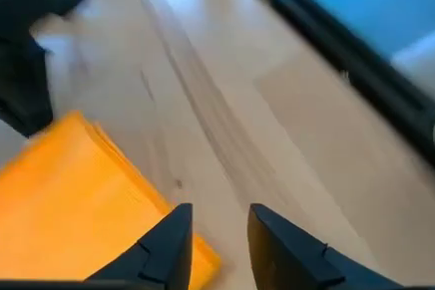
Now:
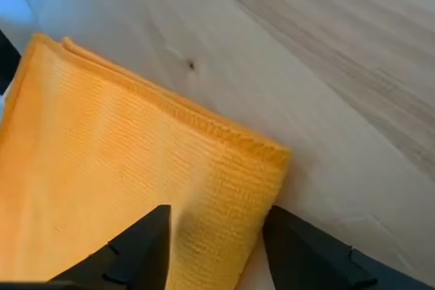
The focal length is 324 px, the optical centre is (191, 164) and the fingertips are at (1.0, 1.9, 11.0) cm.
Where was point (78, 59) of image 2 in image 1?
[102, 143]
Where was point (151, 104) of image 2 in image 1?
[145, 197]
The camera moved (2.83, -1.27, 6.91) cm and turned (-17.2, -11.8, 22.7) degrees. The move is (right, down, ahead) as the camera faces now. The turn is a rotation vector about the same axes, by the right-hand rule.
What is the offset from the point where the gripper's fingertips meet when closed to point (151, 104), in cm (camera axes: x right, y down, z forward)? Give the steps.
Same point in image 1: (145, 197)
Lens distortion: small
Without the rotation = (145, 197) rotated by (17.2, 11.8, -22.7) degrees = (208, 103)
Parallax in x = 208 - 151 = 57 px
Pixels from centre = 208 - 191 = 17 px
Depth = (focal length · move right - pixels from centre · move ahead) / parallax = (324 · 2.83 - 17 · 6.91) / 57 = (916.92 - 117.47) / 57 = 799.45 / 57 = 14.0 cm
Right of the camera = (x - centre x) · depth / focal length = (151 - 191) · 14.0 / 324 = -1.7 cm
Down from the camera = (y - centre y) · depth / focal length = (104 - 164) · 14.0 / 324 = -2.6 cm
From the fingertips = (right, down, depth) - fingertips = (-1.7, -2.6, 14.0) - (1.0, 1.9, 11.0) = (-2.7, -4.5, 3.0) cm
Would the fingertips close on that exact spot? no
